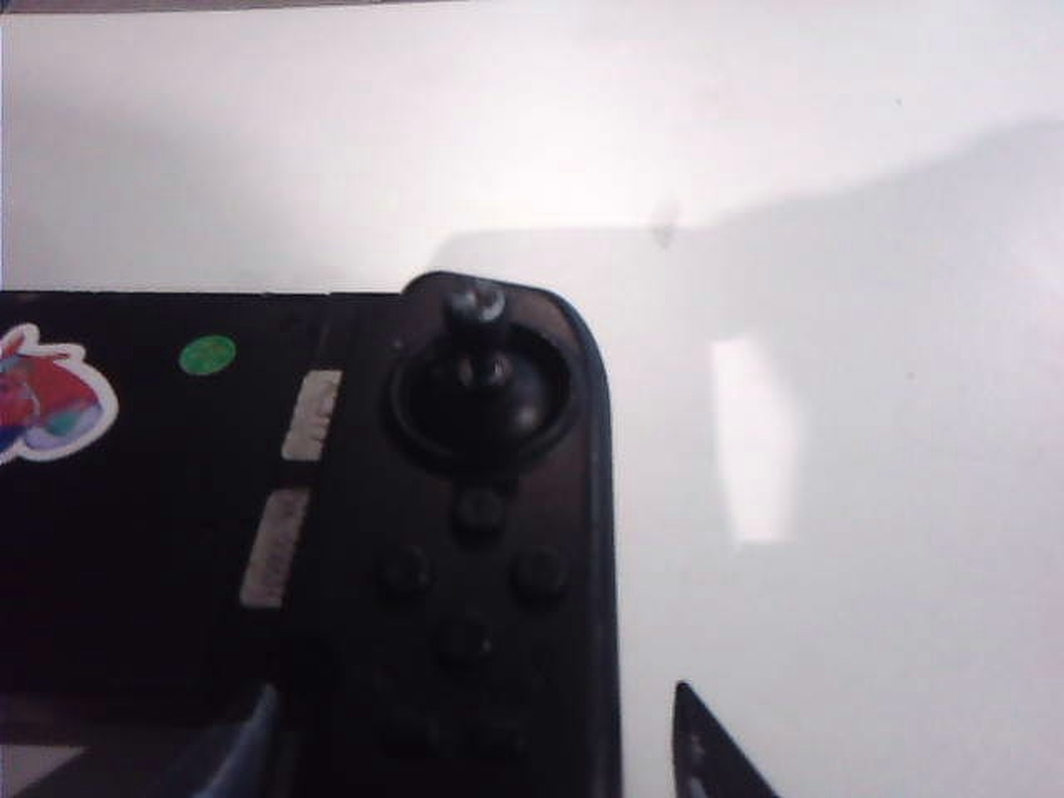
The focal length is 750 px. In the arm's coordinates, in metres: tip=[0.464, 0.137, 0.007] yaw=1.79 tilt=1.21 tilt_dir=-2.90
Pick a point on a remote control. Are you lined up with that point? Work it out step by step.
Remote control: at (338, 499)
Where the gripper would land if lowered straight down: (470, 690)
Gap right in the picture ≈ -0.020 m
Gap up in the picture ≈ 0.023 m
Picture right, in the arm's axes = (cos(yaw), sin(yaw)) = (cos(1.79), sin(1.79)) = (-0.217, 0.976)
Picture up, in the arm's axes = (-sin(yaw), cos(yaw)) = (-0.976, -0.217)
Move = gap right × picture right + gap up × picture up = -0.020 × (-0.217, 0.976) + 0.023 × (-0.976, -0.217) = (-0.018, -0.025) m
New position = tip + move = (0.464, 0.137) + (-0.018, -0.025) = (0.446, 0.112) m
Distance to move = √((-0.018)² + (-0.025)²) = 0.031 m
Lined up (within 0.02 m)? 0.031 ≥ 0.02, so no
